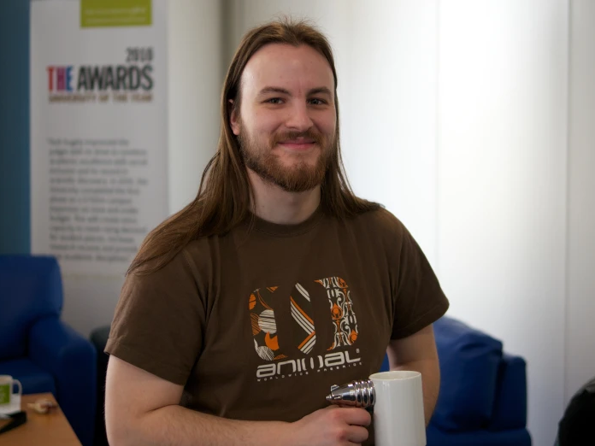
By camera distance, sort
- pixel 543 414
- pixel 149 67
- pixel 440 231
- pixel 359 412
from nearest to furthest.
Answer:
1. pixel 359 412
2. pixel 543 414
3. pixel 440 231
4. pixel 149 67

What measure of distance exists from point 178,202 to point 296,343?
3.56m

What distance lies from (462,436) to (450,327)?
0.39 metres

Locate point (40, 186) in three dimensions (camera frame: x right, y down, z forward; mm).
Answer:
(-1601, -227, 4609)

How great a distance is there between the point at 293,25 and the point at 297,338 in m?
0.64

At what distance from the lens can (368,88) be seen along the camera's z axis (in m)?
3.73

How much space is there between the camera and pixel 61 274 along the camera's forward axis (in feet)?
14.6

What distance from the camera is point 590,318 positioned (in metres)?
2.48

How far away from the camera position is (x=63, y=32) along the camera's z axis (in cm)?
454

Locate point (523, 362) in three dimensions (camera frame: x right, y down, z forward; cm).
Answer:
(76, 47, 250)

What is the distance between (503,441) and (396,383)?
1.43 m

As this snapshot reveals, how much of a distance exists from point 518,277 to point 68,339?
224 centimetres

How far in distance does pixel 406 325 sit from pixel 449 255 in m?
1.66

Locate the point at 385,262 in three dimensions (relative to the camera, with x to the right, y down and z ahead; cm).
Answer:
(18, 8, 154)

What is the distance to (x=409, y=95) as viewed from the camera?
342 centimetres

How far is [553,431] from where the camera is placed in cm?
266

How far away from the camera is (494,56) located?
286cm

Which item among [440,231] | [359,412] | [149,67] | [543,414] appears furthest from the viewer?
[149,67]

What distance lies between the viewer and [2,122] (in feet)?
16.0

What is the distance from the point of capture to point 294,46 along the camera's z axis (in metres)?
1.47

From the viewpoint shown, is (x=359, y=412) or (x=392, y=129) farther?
(x=392, y=129)

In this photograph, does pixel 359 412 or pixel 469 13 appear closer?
pixel 359 412

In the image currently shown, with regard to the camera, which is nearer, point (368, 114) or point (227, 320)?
point (227, 320)
